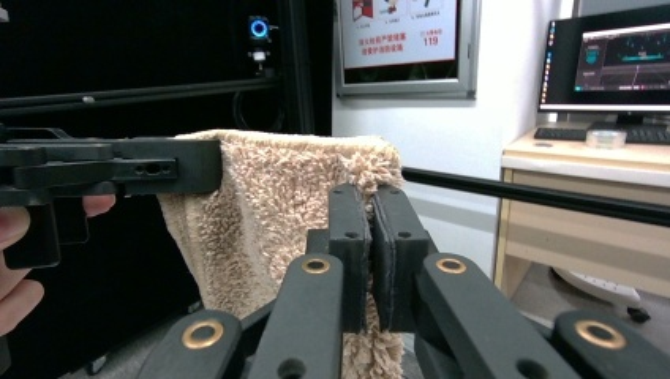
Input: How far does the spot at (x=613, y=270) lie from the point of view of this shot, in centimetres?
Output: Approx. 109.6 centimetres
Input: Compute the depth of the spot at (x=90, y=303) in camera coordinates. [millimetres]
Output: Approx. 1205 millimetres
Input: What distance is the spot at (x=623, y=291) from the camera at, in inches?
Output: Approx. 54.3 inches
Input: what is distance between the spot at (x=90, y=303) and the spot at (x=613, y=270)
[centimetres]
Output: Approx. 177.0 centimetres
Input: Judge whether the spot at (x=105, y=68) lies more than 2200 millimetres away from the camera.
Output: No
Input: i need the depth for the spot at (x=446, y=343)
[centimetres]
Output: Approx. 6.8 centimetres
